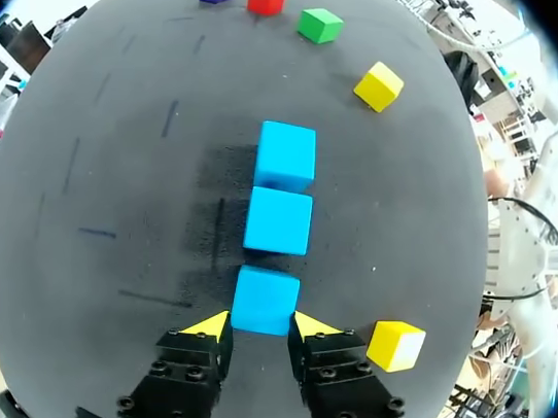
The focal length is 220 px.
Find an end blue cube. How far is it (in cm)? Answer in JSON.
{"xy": [265, 300], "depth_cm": 10.4}
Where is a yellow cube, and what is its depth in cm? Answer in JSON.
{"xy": [394, 344], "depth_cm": 11.0}
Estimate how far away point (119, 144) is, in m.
0.124
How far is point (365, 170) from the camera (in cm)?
14.3
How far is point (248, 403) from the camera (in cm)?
12.3
